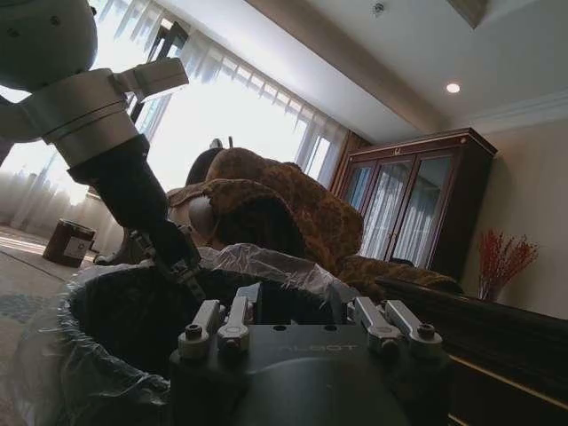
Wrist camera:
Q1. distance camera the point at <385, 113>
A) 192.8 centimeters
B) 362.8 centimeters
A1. B

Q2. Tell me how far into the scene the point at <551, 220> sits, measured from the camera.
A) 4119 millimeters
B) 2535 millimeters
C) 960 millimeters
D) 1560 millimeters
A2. B

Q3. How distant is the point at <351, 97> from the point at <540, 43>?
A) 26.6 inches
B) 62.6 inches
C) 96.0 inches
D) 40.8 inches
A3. B

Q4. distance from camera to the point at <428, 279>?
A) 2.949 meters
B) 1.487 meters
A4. B

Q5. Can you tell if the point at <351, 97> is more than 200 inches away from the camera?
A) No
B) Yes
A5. A

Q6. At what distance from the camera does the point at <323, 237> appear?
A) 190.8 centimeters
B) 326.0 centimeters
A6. A

